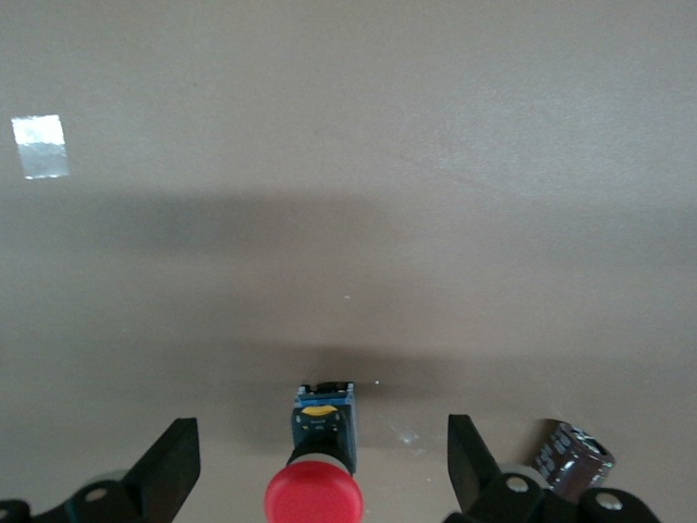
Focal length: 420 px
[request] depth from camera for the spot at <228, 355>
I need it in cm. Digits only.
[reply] 23.0
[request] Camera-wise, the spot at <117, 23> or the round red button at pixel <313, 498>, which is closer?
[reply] round red button at pixel <313, 498>
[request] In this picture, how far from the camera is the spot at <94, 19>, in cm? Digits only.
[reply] 19.9
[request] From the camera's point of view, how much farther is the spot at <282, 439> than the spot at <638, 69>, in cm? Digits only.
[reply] 4.4
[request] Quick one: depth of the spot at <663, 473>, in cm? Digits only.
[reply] 23.6
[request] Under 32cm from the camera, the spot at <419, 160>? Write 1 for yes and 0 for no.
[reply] 1
